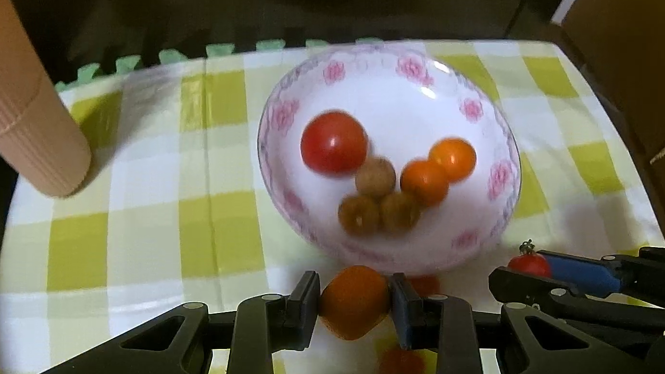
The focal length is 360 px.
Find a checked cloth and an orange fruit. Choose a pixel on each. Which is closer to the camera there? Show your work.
Checked cloth: pixel (142, 239), depth ~ 20.8 cm
Orange fruit: pixel (356, 303), depth ~ 13.5 cm
Compare the depths: 13.5 < 20.8
Closer to the camera: orange fruit
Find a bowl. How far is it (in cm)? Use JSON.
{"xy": [502, 210], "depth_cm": 22.3}
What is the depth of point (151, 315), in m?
0.188
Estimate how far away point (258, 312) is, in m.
0.094
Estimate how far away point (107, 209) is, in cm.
21.1
